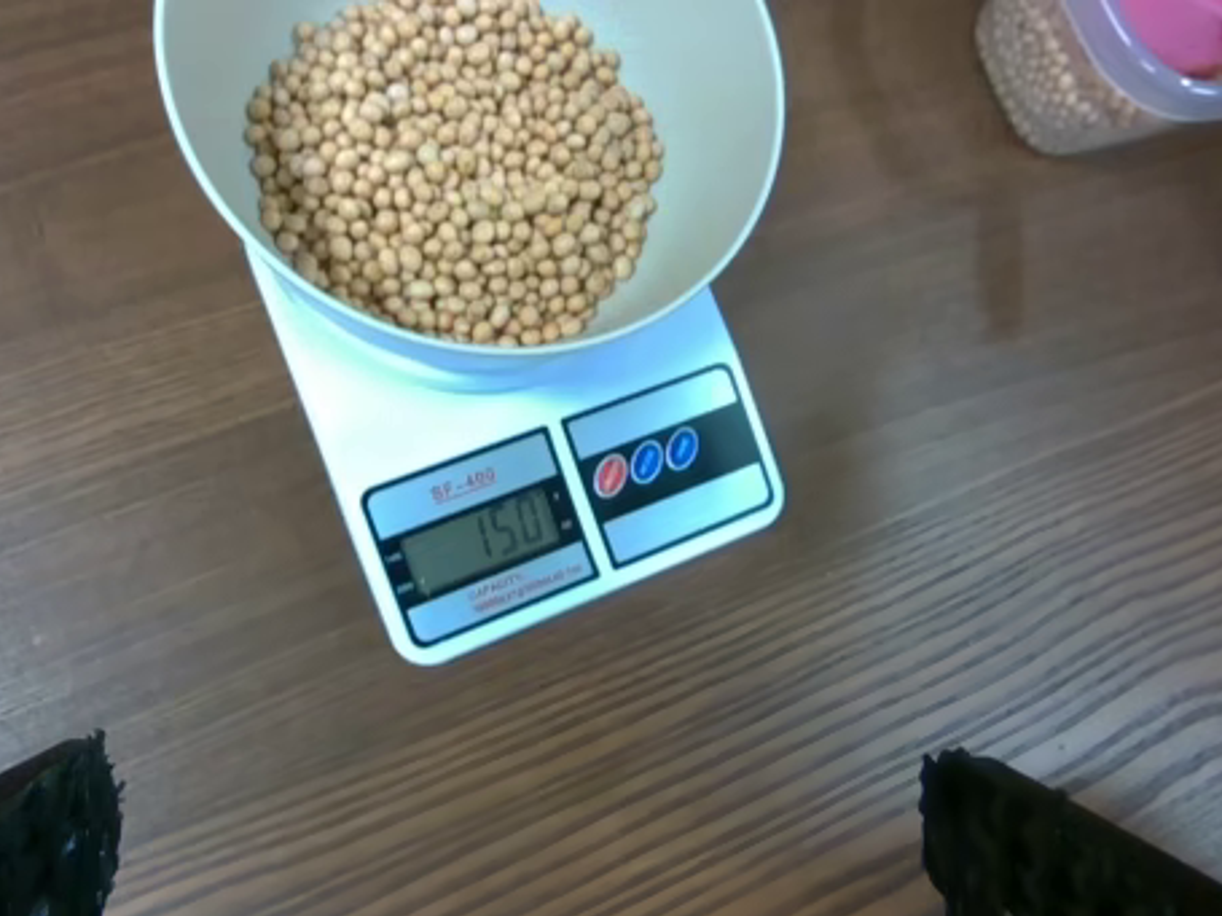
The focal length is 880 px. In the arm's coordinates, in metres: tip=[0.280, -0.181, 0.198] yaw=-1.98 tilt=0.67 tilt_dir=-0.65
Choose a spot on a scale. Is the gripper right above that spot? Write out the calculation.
Scale: pixel (535, 487)
Where the gripper would land: (426, 698)
Offset right in the picture ≈ 0.034 m
Offset up in the picture ≈ 0.072 m
Picture right, in the arm's axes = (cos(yaw), sin(yaw)) = (cos(-1.98), sin(-1.98)) = (-0.398, -0.917)
Picture up, in the arm's axes = (-sin(yaw), cos(yaw)) = (0.917, -0.398)
Move = offset right × picture right + offset up × picture up = 0.034 × (-0.398, -0.917) + 0.072 × (0.917, -0.398) = (0.052, -0.060) m
New position = tip + move = (0.280, -0.181) + (0.052, -0.060) = (0.332, -0.241) m
Length of the move = √(0.052² + (-0.060)²) = 0.079 m
Lined up (within 0.02 m)? 0.079 ≥ 0.02, so no
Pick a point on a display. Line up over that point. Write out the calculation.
Display: pixel (490, 538)
Where the gripper would land: (426, 698)
Offset right in the picture ≈ 0.019 m
Offset up in the picture ≈ 0.054 m
Picture right, in the arm's axes = (cos(yaw), sin(yaw)) = (cos(-1.98), sin(-1.98)) = (-0.398, -0.917)
Picture up, in the arm's axes = (-sin(yaw), cos(yaw)) = (0.917, -0.398)
Move = offset right × picture right + offset up × picture up = 0.019 × (-0.398, -0.917) + 0.054 × (0.917, -0.398) = (0.042, -0.039) m
New position = tip + move = (0.280, -0.181) + (0.042, -0.039) = (0.322, -0.220) m
Length of the move = √(0.042² + (-0.039)²) = 0.057 m
Lined up already (within 0.02 m)? 0.057 ≥ 0.02, so no
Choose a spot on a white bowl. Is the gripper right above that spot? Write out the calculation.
White bowl: pixel (705, 71)
Where the gripper would land: (426, 698)
Offset right in the picture ≈ 0.077 m
Offset up in the picture ≈ 0.195 m
Picture right, in the arm's axes = (cos(yaw), sin(yaw)) = (cos(-1.98), sin(-1.98)) = (-0.398, -0.917)
Picture up, in the arm's axes = (-sin(yaw), cos(yaw)) = (0.917, -0.398)
Move = offset right × picture right + offset up × picture up = 0.077 × (-0.398, -0.917) + 0.195 × (0.917, -0.398) = (0.148, -0.148) m
New position = tip + move = (0.280, -0.181) + (0.148, -0.148) = (0.428, -0.329) m
Length of the move = √(0.148² + (-0.148)²) = 0.209 m
Lined up (within 0.02 m)? 0.209 ≥ 0.02, so no
